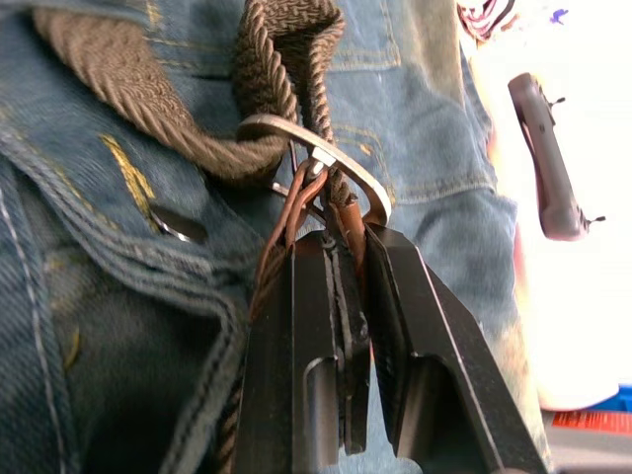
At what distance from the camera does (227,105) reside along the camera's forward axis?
0.131m

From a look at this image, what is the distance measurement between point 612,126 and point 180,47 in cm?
58.1

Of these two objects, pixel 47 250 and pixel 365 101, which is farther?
pixel 365 101

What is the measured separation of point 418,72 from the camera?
242 mm

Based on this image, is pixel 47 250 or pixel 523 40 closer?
pixel 47 250

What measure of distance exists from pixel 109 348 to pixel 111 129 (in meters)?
0.052

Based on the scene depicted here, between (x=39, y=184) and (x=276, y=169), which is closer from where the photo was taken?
(x=39, y=184)

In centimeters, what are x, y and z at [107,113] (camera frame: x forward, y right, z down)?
(9.6, -5.3, -3.0)

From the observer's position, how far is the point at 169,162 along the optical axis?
99mm

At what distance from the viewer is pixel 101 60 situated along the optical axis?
9.5 cm

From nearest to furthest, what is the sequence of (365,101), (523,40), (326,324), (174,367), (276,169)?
(326,324) < (174,367) < (276,169) < (365,101) < (523,40)

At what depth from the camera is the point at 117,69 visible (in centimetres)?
9.7

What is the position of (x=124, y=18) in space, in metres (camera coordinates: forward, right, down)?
(0.111, -0.056, -0.063)

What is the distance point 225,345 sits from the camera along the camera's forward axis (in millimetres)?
81

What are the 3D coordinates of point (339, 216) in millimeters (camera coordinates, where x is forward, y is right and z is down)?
(87, 5, -4)

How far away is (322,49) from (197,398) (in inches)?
4.18

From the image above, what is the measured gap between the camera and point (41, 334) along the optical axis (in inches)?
2.98

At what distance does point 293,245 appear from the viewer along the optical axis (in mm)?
82

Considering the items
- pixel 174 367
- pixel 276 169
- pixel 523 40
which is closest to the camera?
pixel 174 367

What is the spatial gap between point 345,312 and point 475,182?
6.88 inches

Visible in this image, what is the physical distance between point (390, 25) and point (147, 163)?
19.9 centimetres

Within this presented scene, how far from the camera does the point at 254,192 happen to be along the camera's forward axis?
120 millimetres

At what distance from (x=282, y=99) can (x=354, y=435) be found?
0.275ft
